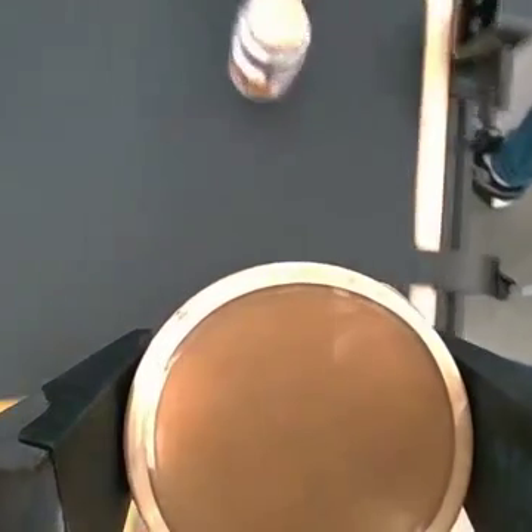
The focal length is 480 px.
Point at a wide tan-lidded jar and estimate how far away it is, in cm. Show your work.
Position in the image: (297, 420)
Opposite edges: (132, 397), (464, 397)
Size in pixels = 464 - 132 = 332 px
Actual size: about 6.2 cm
Distance from the camera = focal length * actual size / size in pixels = 480 * 6.2 / 332 = 9.0 cm
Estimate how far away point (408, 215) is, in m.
0.325
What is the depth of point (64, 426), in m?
0.070
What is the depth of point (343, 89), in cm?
32.3
